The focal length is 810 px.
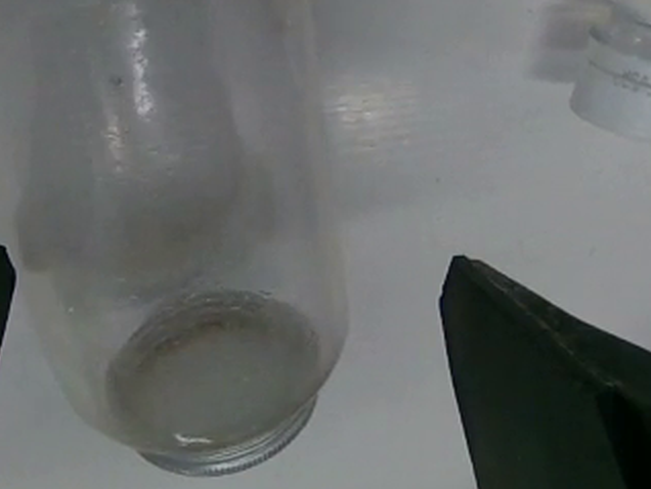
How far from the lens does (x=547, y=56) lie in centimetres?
24.2

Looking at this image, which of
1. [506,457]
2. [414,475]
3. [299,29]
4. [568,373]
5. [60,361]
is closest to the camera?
[568,373]

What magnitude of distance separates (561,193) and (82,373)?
166mm

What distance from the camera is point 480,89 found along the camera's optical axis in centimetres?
23.8

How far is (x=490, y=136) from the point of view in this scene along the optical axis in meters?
0.250

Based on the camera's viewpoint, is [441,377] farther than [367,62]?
Yes

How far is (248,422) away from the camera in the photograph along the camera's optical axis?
7.44 inches

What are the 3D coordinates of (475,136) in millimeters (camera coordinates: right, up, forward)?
(45, 33, 247)

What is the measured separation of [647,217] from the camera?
1.011 ft

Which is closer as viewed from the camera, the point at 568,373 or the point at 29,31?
the point at 568,373

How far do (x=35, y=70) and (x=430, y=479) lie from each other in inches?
9.35

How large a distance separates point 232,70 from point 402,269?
9.6 centimetres

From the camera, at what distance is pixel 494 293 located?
0.123 meters

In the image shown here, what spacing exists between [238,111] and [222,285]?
0.164 feet

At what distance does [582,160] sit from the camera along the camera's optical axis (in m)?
0.275

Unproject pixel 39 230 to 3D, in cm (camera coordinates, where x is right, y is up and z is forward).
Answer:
(-7.2, 0.4, 19.7)

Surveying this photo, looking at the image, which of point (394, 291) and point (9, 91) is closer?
point (9, 91)

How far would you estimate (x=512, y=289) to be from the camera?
0.126m

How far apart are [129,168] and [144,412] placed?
0.059 meters

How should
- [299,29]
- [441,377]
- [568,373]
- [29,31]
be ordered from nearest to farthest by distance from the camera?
[568,373]
[29,31]
[299,29]
[441,377]

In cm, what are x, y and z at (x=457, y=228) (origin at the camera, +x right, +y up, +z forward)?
(4.2, 0.6, 26.6)

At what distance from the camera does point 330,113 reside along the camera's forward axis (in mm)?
218

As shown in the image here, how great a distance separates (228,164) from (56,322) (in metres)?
0.063
